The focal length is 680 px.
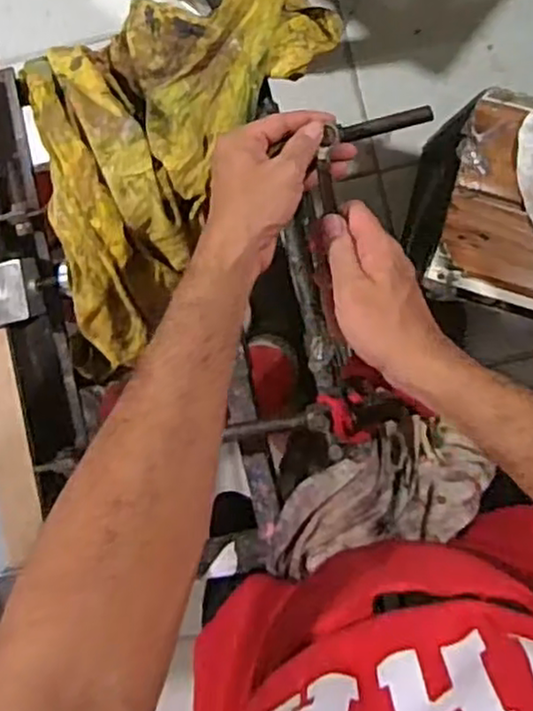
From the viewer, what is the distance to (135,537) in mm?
370

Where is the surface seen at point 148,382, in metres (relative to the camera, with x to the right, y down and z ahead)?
(-0.068, 0.010, 0.405)

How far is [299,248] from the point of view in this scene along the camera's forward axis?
59.6cm

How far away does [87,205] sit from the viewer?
57.0 cm

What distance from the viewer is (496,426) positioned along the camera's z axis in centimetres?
43.4

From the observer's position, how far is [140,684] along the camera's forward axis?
1.207ft

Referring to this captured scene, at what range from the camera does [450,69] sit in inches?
49.04

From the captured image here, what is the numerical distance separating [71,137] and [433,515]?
0.444 meters

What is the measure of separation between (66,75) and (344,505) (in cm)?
45.1

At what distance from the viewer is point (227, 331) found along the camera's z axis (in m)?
0.432

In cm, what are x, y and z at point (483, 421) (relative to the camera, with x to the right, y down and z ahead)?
(12.9, 3.2, 43.8)

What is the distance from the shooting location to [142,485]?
0.379m

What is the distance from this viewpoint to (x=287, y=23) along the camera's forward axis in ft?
1.771

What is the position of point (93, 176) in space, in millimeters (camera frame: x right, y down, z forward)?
(-150, -156, 568)
